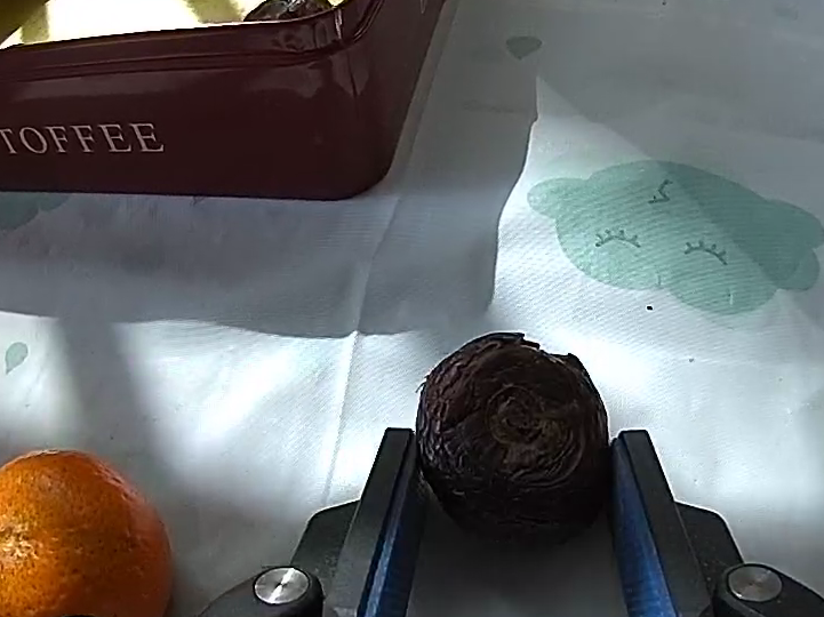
Input: I need the width of the dark wrinkled fruit.
Output: 1.2 inches
Input: depth of the dark wrinkled fruit
Output: 4.3 inches
